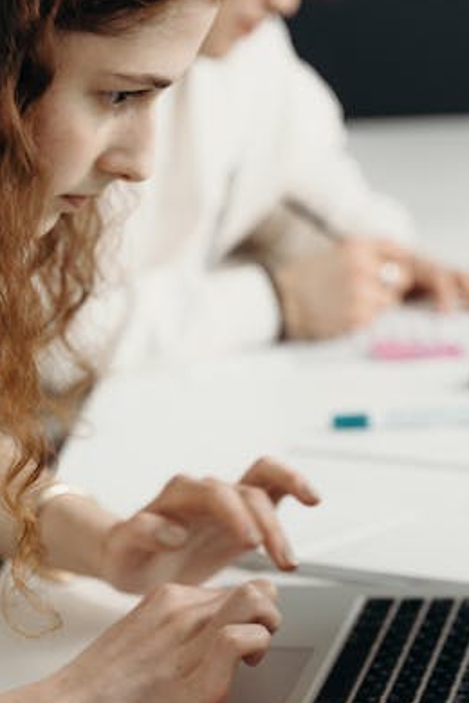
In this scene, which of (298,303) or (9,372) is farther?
(298,303)

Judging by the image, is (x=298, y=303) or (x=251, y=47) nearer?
(x=298, y=303)

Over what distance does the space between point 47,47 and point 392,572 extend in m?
0.50

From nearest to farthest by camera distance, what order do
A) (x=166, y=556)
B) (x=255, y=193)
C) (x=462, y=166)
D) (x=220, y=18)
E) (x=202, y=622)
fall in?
(x=202, y=622) → (x=166, y=556) → (x=220, y=18) → (x=255, y=193) → (x=462, y=166)

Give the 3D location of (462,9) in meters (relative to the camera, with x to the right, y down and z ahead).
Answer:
(0.57, -0.85, 4.65)

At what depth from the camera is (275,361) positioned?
1.94 m

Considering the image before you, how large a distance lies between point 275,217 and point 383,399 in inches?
27.0

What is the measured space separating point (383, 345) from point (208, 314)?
0.61ft

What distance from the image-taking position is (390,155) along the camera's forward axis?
2918 millimetres

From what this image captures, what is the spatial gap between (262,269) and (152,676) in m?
1.07

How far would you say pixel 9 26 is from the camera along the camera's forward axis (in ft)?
3.22

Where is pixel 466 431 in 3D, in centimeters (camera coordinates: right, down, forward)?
(21, 7, 166)

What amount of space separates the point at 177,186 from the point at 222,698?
1223 millimetres

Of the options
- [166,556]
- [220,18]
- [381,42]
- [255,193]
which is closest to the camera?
[166,556]

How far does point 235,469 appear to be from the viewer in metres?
1.59

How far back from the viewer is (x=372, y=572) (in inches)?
51.6

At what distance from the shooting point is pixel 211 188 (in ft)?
7.18

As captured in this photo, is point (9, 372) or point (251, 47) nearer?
point (9, 372)

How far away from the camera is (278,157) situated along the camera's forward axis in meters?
2.41

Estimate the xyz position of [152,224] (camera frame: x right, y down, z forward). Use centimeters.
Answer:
(-9, -15, 215)

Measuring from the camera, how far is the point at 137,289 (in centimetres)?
193

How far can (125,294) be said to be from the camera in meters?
1.89

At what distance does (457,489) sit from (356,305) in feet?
1.75
